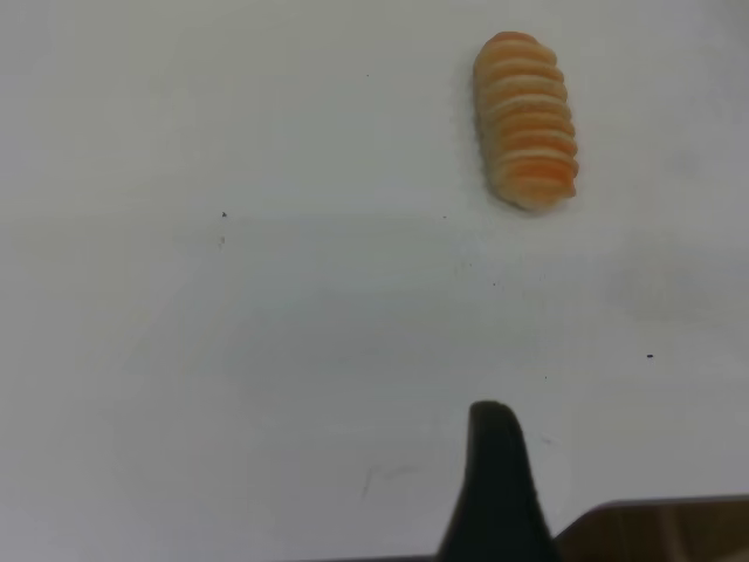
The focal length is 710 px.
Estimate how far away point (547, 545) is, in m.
0.086
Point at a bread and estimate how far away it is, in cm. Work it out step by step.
Location: (527, 131)
Opposite edges: (479, 129), (570, 112)
Size in pixels = √((570 − 479)² + (129 − 112)²) = 93 px
Physical size ≈ 6.4 cm
Depth = focal length × physical size / size in pixels = 710 × 6.4 / 93 = 48.9 cm
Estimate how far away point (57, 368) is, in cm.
43.9
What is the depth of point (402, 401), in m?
0.438
